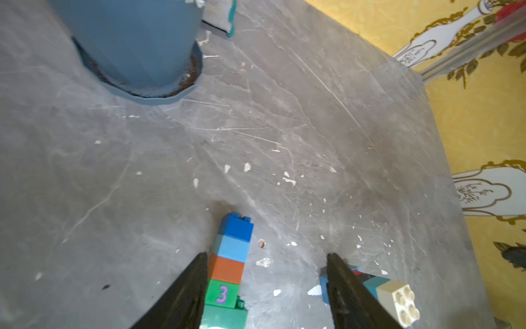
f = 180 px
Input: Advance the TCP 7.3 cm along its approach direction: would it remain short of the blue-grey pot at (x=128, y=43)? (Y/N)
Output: Y
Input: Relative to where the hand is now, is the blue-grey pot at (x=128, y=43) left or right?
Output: left
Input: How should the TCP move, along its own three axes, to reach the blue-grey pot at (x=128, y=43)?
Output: left 11.3 cm, up 10.0 cm, forward 11.4 cm
